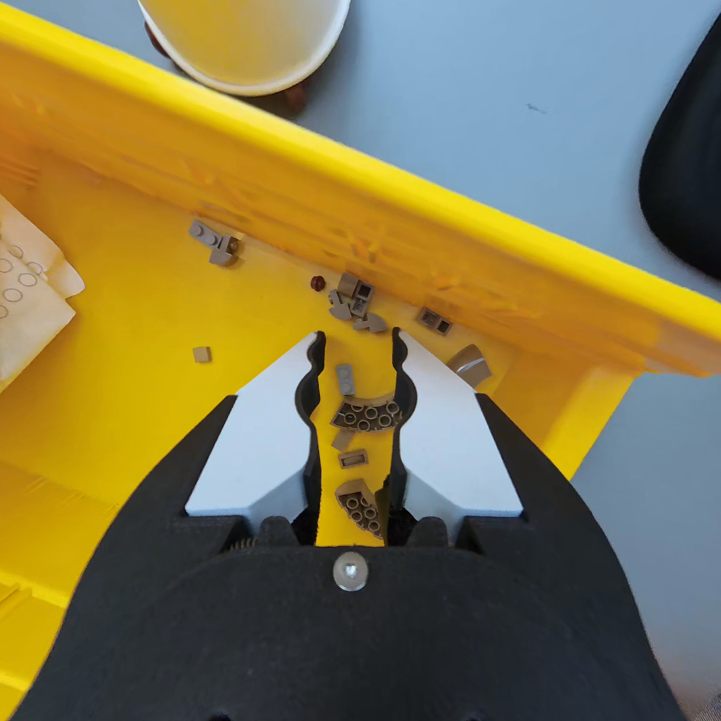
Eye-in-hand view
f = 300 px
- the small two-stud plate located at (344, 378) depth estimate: 15.8cm
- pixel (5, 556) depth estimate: 14.7cm
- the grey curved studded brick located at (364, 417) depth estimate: 15.9cm
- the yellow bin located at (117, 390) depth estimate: 17.2cm
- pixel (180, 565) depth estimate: 5.4cm
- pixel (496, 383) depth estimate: 15.7cm
